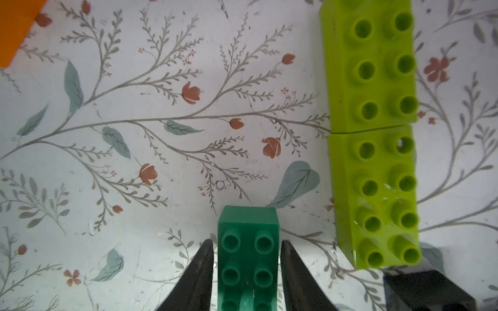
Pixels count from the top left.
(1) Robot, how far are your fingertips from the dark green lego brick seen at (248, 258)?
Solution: The dark green lego brick seen at (248, 258) is located 1.3cm from the end effector's fingertips.
